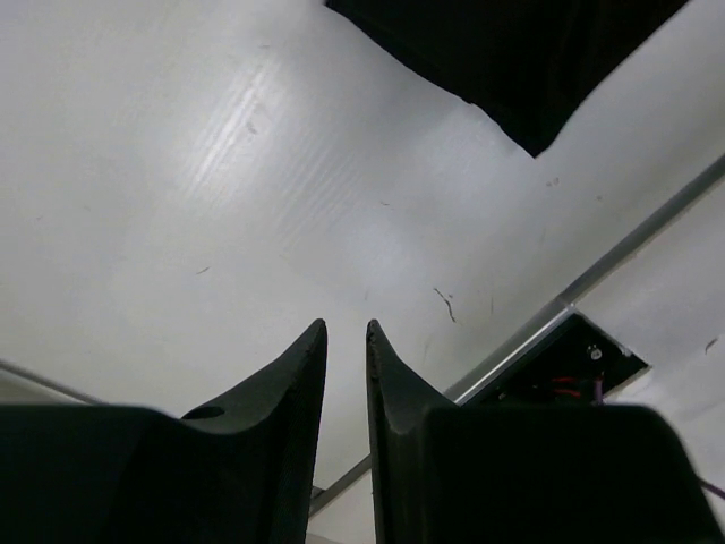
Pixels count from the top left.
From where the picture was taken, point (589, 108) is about 11.5 in away.
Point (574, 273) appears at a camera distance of 14.3 in.
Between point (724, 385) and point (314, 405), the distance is 19.8 in.
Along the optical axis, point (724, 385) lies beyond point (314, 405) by 12.9 in.
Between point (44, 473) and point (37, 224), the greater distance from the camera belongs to point (37, 224).
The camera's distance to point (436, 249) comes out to 13.4 in.
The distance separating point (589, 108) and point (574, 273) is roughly 5.2 in.
